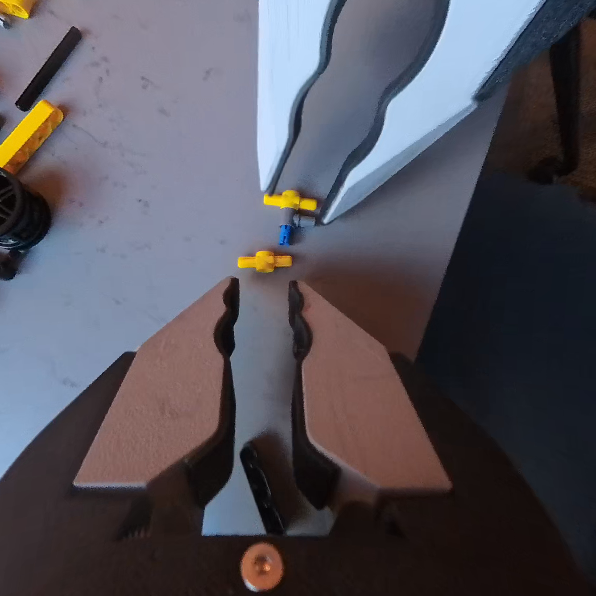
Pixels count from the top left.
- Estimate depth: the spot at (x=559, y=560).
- 0.056 m
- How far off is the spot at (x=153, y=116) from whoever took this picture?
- 0.168 m
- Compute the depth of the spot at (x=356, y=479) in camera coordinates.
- 0.065 m
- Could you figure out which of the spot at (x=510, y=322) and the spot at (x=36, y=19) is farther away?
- The spot at (x=510, y=322)
